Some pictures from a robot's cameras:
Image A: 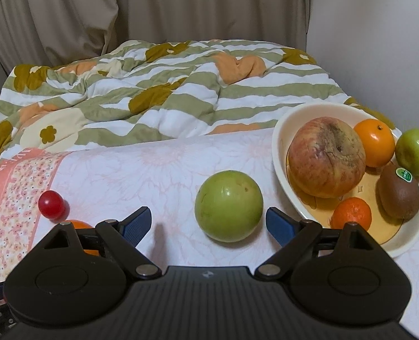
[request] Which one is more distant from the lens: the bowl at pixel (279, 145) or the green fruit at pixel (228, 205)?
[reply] The bowl
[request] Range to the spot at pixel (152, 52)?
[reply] 880 millimeters
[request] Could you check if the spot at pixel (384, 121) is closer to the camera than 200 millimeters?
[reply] No
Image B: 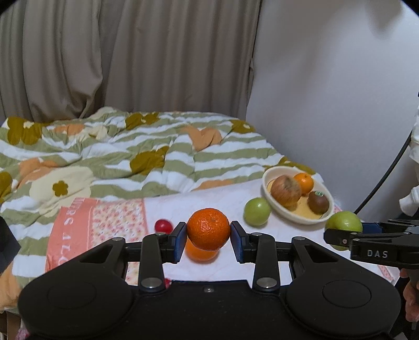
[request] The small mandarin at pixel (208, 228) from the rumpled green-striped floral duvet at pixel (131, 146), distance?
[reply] 848 millimeters
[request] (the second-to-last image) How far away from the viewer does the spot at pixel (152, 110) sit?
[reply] 521 millimeters
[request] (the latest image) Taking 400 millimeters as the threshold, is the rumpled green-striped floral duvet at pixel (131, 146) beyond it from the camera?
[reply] Yes
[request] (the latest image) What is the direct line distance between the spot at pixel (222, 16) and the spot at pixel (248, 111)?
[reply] 798 millimeters
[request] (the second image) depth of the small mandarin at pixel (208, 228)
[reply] 138 millimeters
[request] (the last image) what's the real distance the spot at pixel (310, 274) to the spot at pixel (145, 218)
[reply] 335 millimeters
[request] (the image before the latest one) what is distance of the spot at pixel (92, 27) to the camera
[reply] 822 millimeters
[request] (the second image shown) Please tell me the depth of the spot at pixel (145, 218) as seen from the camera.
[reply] 354 millimeters
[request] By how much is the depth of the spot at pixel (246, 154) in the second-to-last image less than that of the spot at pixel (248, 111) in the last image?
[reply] 1249 millimeters
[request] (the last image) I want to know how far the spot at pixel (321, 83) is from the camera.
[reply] 813 millimeters
